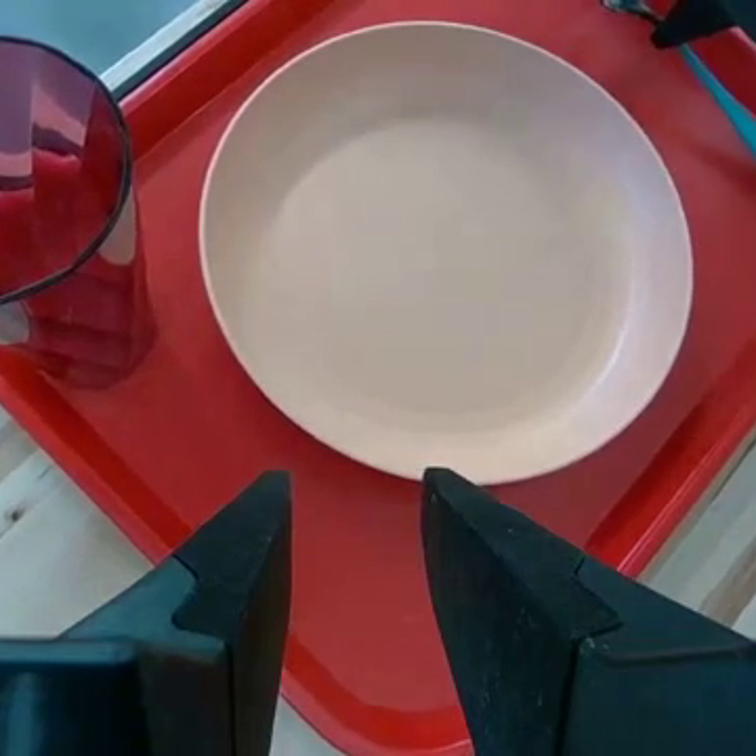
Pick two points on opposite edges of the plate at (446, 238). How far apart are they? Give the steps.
Physical size ≈ 25.1 cm
Edge pixels: (199, 232), (691, 272)
Apparent size = √((691 - 199)² + (272 - 232)²) = 494 px
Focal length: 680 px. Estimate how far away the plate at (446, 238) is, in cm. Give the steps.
Depth = focal length × physical size / apparent size = 680 × 25.1 / 494 = 34.6 cm
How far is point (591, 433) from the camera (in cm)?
32.5
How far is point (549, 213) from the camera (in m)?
0.380
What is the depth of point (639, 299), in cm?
36.0
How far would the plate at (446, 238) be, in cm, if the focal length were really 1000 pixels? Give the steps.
Depth = focal length × physical size / apparent size = 1000 × 25.1 / 494 = 50.8 cm
